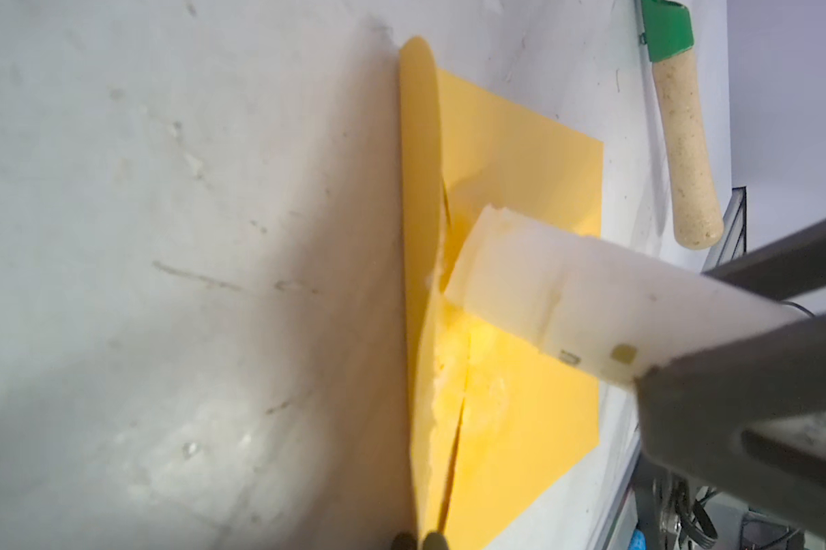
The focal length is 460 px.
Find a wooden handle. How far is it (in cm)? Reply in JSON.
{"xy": [699, 222], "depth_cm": 22.7}
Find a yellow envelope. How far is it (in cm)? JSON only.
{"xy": [503, 406], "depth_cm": 12.7}
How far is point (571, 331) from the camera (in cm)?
8.7
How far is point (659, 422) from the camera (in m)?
0.079
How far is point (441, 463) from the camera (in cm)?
10.6
